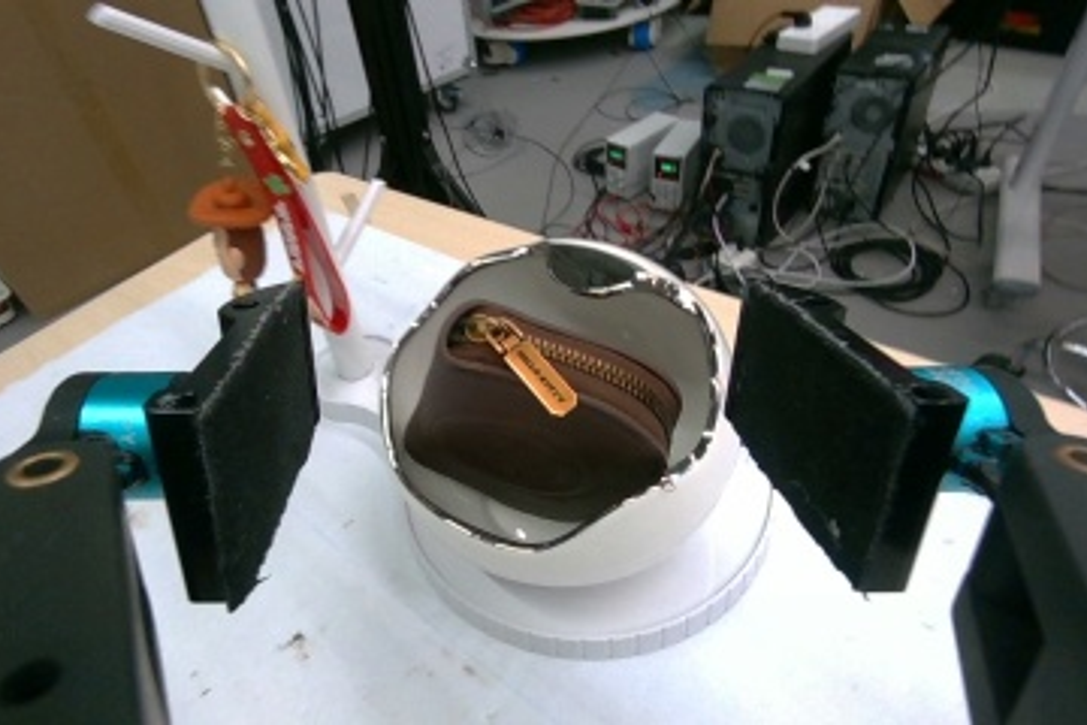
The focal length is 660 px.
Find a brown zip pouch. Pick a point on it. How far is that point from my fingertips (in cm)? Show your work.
Where the fingertips would meet: pixel (522, 400), depth ≈ 11.2 cm
Brown zip pouch: pixel (545, 415), depth ≈ 19.5 cm
Forward = object depth − fingertip depth = 19.5 − 11.2 = 8.3 cm
Right of the fingertips ≈ 1.3 cm
Down from the fingertips ≈ 0.9 cm
Total distance = √(forward² + right² + down²) = √(8.3² + 1.3² + 0.9²) = 8.4 cm
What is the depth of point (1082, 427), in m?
0.310
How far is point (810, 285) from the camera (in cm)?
133.8
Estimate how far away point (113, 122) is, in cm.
160.3
